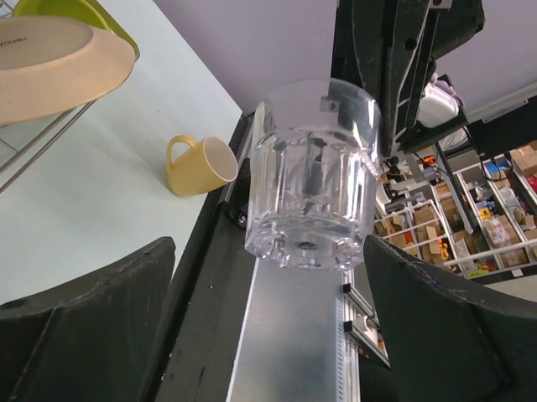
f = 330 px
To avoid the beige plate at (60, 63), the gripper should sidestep right.
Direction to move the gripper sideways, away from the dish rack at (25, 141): right.
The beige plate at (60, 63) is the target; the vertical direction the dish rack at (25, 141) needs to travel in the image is up.
